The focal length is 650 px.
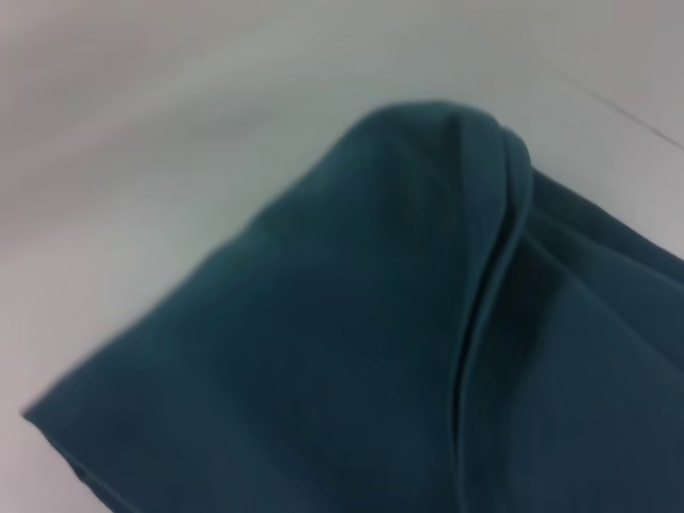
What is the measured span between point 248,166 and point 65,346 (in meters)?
0.122

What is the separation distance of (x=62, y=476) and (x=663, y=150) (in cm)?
31.3

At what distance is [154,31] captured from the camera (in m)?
0.395

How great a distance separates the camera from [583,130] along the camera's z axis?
1.117ft

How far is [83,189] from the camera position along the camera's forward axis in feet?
1.066

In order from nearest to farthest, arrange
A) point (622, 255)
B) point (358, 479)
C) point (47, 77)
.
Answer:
point (358, 479)
point (622, 255)
point (47, 77)

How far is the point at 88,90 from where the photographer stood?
36.7cm

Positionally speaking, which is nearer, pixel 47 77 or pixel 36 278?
pixel 36 278

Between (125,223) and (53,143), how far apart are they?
2.83 inches

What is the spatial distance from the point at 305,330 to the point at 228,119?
0.455 ft

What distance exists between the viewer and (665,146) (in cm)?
33.3

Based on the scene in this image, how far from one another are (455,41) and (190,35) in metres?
0.158

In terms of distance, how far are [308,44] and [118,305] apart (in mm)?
193

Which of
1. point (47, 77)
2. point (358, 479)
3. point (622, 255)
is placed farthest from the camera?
point (47, 77)

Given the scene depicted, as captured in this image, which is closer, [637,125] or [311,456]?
[311,456]

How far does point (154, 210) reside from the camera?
31.7cm

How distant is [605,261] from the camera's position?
29.2 cm

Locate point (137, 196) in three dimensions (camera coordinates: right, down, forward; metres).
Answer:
(-0.105, -0.031, 0.322)

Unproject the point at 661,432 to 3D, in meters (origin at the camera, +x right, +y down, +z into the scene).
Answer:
(0.118, 0.066, 0.247)

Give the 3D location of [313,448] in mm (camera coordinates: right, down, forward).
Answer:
(-13, 72, 246)

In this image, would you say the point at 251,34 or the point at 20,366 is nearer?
the point at 20,366

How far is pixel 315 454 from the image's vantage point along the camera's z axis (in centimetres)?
24.5

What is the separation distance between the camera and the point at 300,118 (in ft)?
1.148
